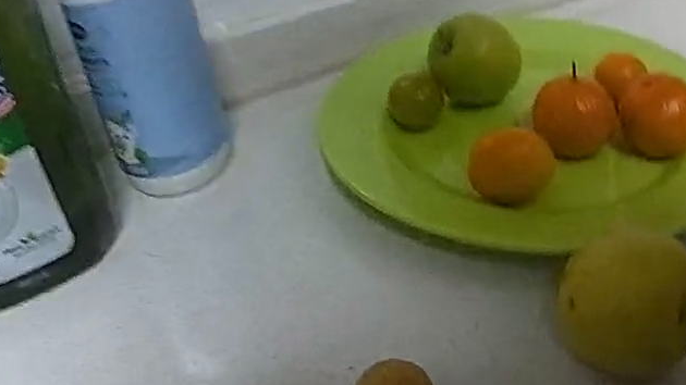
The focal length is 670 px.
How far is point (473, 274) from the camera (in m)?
0.258
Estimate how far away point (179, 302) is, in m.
0.280
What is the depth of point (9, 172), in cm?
25.8
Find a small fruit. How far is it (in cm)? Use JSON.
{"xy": [511, 163], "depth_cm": 26.1}
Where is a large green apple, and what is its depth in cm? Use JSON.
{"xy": [475, 56], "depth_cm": 31.7}
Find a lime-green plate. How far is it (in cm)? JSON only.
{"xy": [402, 173], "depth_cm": 29.4}
